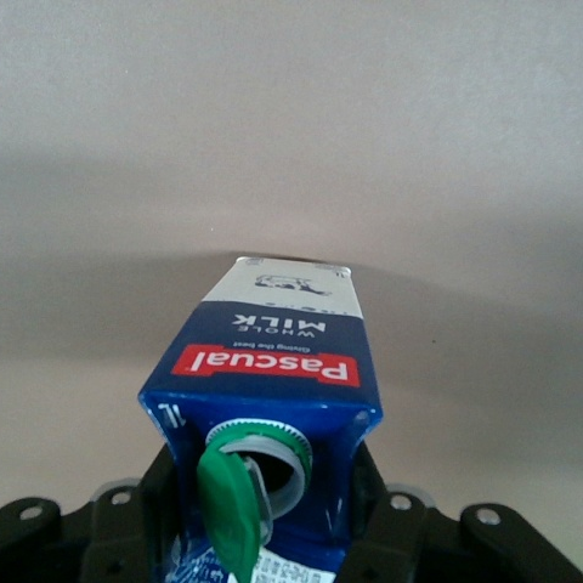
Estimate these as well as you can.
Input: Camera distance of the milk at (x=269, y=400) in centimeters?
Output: 12.8 cm
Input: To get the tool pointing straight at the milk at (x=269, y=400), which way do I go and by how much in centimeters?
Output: right: 0.3 cm, then up: 3.7 cm
